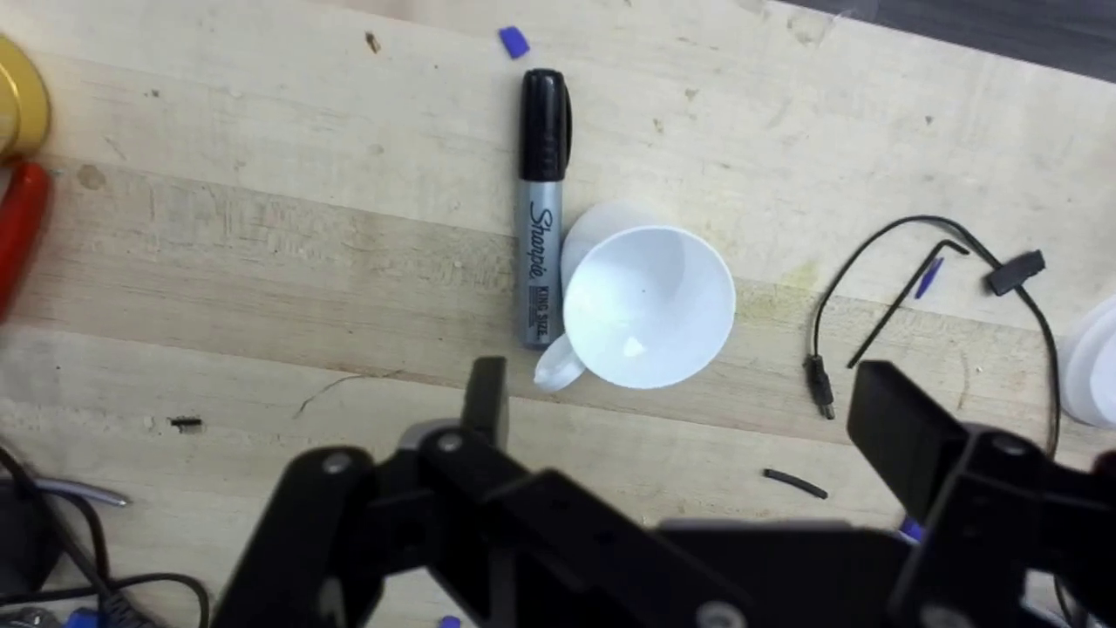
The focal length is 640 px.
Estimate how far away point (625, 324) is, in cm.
33.7
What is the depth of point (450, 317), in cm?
34.9
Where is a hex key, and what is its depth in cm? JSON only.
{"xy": [877, 331], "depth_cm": 36.9}
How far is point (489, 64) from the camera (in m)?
0.305
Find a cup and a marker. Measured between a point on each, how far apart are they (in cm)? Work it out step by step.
Cup: pixel (649, 304), depth ≈ 34.0 cm
Marker: pixel (540, 218), depth ≈ 31.0 cm
Difference in the image plane ≈ 7.1 cm
Depth difference = 34.0 - 31.0 = 3.0 cm
Straight-line distance = √(difference in the image plane² + depth difference²) = √(7.1² + 3.0²) = 7.7 cm
